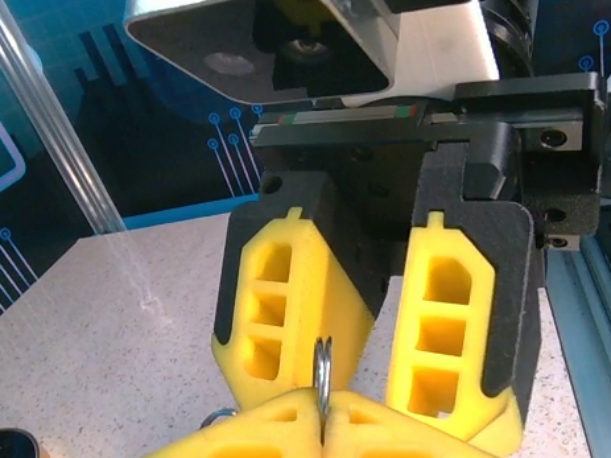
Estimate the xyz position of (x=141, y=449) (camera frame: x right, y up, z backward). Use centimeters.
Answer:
(-13.7, -18.4, -42.9)

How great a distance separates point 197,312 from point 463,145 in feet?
1.65

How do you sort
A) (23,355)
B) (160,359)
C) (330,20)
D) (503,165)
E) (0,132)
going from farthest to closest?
1. (0,132)
2. (23,355)
3. (160,359)
4. (503,165)
5. (330,20)

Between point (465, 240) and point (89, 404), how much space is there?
0.49 meters

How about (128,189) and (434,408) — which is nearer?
(434,408)

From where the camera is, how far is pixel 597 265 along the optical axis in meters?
0.45

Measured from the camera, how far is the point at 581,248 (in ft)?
1.56

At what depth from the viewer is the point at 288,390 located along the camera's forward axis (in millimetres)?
119

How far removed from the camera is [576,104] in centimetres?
11.8

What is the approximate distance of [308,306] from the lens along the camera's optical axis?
12.6cm

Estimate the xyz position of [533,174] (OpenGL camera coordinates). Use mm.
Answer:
(61, 15, -136)

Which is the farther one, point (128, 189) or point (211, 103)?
point (128, 189)

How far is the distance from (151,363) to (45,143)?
0.49 m

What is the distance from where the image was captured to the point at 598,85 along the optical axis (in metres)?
0.12

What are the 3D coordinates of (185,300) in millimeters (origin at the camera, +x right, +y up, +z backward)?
(-141, -84, -609)

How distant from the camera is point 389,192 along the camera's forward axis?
0.468 feet

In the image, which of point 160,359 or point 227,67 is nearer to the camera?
point 227,67

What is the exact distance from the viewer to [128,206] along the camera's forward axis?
92.3 cm

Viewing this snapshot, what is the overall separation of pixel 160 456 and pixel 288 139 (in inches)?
3.66

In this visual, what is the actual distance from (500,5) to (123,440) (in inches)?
17.26

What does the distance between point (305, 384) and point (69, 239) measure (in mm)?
836

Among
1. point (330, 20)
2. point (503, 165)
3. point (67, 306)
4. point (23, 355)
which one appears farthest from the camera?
point (67, 306)

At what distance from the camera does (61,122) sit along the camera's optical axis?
834 mm
